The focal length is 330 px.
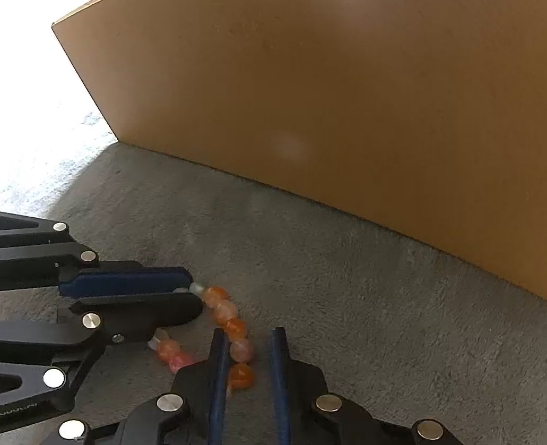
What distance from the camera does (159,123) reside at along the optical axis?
17.8cm

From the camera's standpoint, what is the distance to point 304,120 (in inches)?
4.69

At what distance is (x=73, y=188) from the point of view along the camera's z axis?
8.06 inches

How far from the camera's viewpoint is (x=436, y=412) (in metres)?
0.08

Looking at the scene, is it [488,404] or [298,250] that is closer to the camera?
[488,404]

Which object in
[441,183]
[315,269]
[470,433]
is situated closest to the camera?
[470,433]

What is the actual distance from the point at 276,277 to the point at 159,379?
2.46 inches

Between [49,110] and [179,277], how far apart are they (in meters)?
0.41

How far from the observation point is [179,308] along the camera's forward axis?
0.399ft

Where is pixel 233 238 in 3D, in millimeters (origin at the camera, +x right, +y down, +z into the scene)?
(-18, 7, 148)

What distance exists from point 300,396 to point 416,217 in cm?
8.2

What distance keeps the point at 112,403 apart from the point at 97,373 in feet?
0.05

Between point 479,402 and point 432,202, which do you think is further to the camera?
point 432,202

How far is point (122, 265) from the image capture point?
12.3 centimetres

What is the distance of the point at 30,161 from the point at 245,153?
0.27 meters

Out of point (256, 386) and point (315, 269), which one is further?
point (315, 269)

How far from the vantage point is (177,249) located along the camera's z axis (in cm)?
15.0

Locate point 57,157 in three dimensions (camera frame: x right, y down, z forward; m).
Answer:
(-0.194, -0.066, 0.247)

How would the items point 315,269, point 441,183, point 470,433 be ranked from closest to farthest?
point 470,433 < point 441,183 < point 315,269

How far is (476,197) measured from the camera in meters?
0.10

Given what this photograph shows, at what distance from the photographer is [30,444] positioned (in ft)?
0.30

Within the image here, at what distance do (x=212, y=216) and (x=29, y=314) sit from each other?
11.8 cm

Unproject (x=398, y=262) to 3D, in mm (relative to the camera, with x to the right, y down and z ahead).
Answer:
(51, 15, 125)
